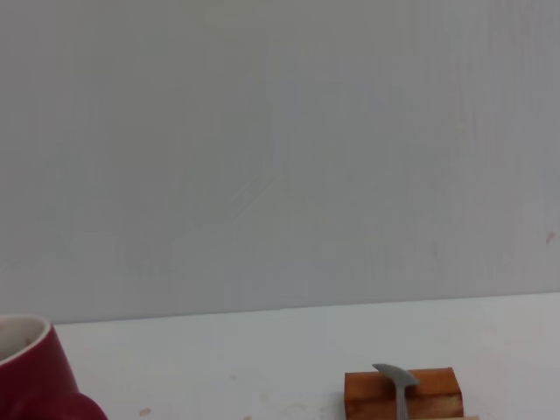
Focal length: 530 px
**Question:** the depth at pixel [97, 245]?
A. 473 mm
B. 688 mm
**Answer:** A.

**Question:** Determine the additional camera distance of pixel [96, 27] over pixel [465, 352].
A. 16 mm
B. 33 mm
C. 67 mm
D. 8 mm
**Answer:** C.

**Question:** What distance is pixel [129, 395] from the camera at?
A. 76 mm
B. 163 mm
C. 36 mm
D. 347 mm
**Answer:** D.

